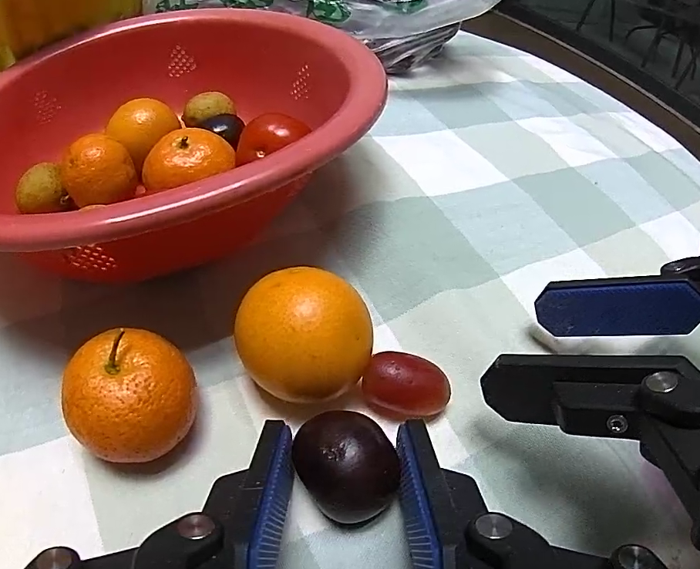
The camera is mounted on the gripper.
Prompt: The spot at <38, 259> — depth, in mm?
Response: 134 mm.

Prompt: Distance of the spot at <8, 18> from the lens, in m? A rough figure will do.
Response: 0.17 m.

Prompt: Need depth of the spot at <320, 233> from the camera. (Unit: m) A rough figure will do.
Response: 0.19 m.

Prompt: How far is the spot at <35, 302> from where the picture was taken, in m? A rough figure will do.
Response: 0.15 m.

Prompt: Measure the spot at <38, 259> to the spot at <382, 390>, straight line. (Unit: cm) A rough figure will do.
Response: 12 cm.

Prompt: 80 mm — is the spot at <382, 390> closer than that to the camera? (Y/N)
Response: N.

